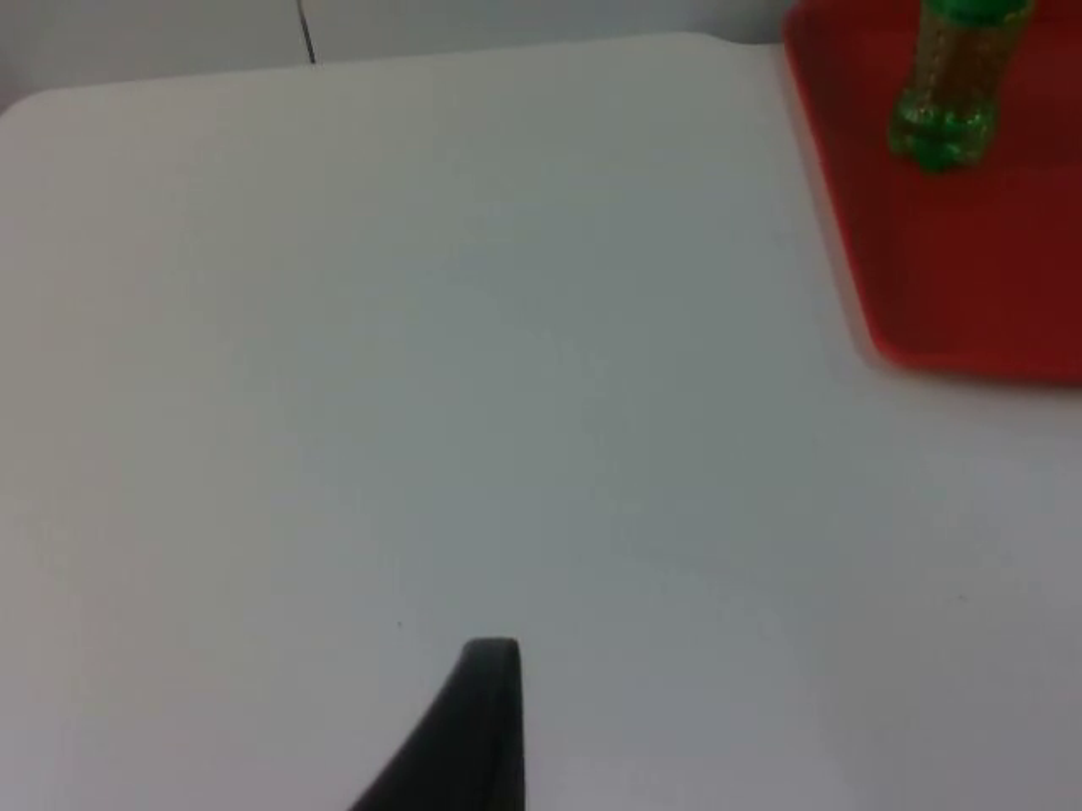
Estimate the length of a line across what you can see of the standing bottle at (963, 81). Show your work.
Real size ≈ 5.1 cm
Edge pixels: (912, 67), (1000, 91)
Apparent size = √((1000 − 912)² + (91 − 67)²) = 91 px
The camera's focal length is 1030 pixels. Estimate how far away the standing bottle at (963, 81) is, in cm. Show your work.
Depth = focal length × real size ÷ apparent size = 1030 × 5.1 ÷ 91 = 57.7 cm
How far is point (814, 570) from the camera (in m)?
0.452
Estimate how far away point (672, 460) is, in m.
0.494
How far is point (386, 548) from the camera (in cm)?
46.7
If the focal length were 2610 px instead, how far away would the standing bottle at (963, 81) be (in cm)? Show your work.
Depth = focal length × real size ÷ apparent size = 2610 × 5.1 ÷ 91 = 146.3 cm
